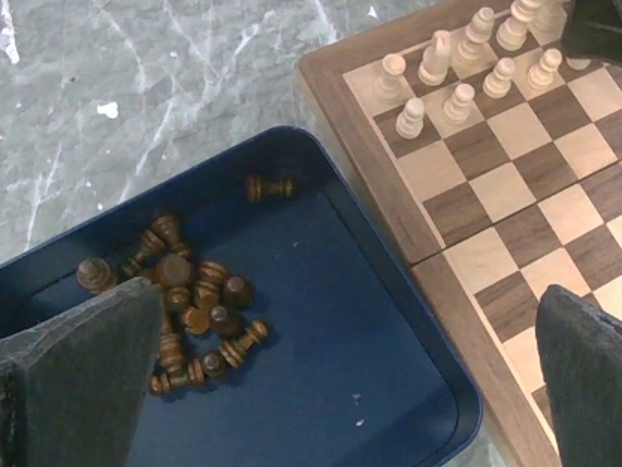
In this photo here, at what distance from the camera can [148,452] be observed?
0.34m

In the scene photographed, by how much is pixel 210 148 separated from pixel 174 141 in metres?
0.02

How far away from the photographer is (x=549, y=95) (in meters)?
0.39

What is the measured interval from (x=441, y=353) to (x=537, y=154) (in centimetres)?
13.5

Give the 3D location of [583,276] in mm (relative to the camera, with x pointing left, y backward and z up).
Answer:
(-155, -352, -24)

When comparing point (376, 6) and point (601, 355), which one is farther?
point (376, 6)

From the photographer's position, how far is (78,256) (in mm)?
348

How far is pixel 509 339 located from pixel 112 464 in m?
0.26

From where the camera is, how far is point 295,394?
0.35 meters

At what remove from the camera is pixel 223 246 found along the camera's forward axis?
0.38m

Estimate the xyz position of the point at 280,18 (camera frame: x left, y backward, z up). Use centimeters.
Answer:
(1.9, -42.6, 14.2)

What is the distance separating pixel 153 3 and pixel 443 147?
0.695 ft

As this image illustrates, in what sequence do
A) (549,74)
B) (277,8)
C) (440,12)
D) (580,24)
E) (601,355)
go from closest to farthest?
1. (601,355)
2. (580,24)
3. (549,74)
4. (440,12)
5. (277,8)

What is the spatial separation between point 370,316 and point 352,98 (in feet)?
0.42

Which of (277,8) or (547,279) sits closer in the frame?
(547,279)

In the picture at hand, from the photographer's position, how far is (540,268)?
1.156ft

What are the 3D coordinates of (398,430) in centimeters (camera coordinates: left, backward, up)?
(-4.8, -34.7, -10.5)

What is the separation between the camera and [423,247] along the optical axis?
0.35 metres

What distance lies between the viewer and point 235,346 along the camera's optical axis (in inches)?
13.57

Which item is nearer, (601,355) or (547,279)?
(601,355)

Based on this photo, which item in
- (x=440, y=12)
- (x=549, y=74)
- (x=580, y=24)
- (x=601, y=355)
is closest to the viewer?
(x=601, y=355)

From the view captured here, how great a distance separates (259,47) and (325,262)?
150mm

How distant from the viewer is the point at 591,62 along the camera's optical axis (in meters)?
0.39
